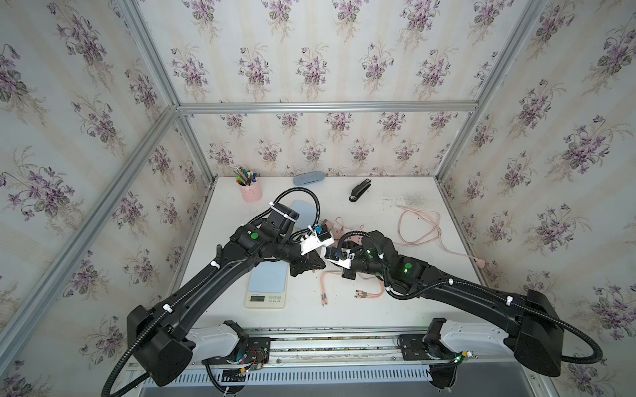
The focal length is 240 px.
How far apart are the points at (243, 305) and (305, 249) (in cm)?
37.5
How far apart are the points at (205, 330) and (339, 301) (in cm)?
43.7
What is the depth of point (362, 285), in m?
0.878
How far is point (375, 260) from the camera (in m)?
0.584
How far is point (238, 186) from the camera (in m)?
1.062
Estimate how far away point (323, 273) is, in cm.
88.7
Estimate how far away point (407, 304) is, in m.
0.825
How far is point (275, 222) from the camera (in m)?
0.564
